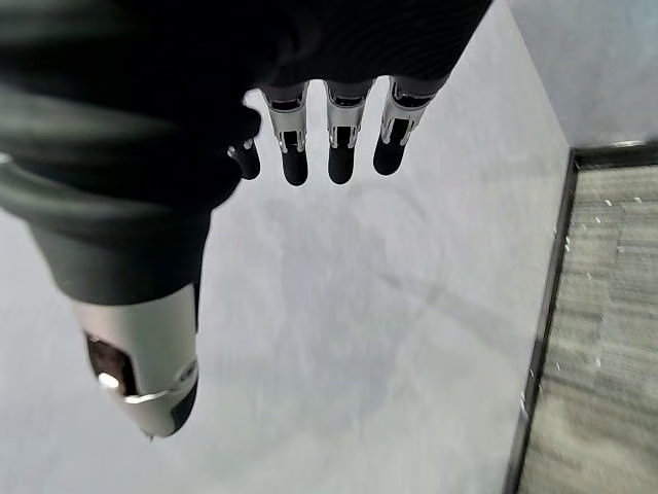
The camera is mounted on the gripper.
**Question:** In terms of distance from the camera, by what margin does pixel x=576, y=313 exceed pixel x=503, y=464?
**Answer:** Estimated 13.8 centimetres.

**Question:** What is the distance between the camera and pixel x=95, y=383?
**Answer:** Roughly 16.1 centimetres.

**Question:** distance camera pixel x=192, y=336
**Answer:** About 7.8 centimetres.

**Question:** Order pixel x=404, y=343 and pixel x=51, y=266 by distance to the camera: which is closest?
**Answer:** Pixel x=51, y=266 is nearer the lens.

